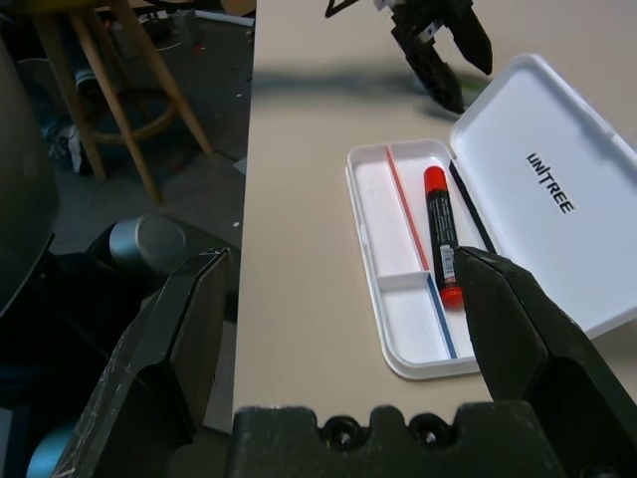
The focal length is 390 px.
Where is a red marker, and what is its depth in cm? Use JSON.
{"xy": [436, 193], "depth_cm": 29.1}
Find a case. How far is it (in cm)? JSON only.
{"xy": [540, 171], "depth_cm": 25.4}
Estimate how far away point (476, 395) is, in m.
0.21
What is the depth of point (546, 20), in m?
0.50
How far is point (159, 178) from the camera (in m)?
1.55
